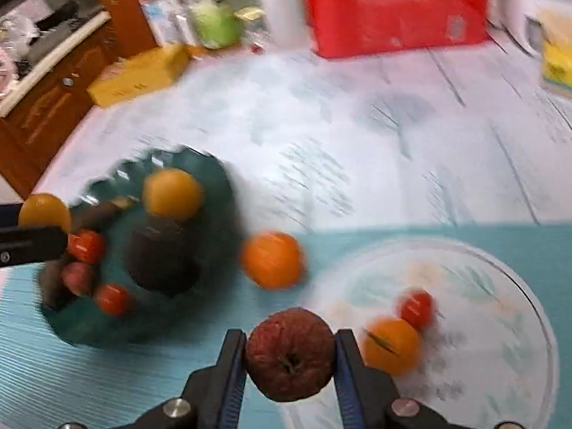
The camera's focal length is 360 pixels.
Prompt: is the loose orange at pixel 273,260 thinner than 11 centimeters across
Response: yes

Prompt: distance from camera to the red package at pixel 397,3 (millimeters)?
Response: 393 millimeters

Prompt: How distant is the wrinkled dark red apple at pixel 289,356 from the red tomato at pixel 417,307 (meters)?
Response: 0.143 meters

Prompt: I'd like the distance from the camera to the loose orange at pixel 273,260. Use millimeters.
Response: 259 millimeters

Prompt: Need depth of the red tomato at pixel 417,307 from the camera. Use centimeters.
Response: 22.4 centimeters

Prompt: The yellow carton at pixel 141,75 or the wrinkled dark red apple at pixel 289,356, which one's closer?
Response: the wrinkled dark red apple

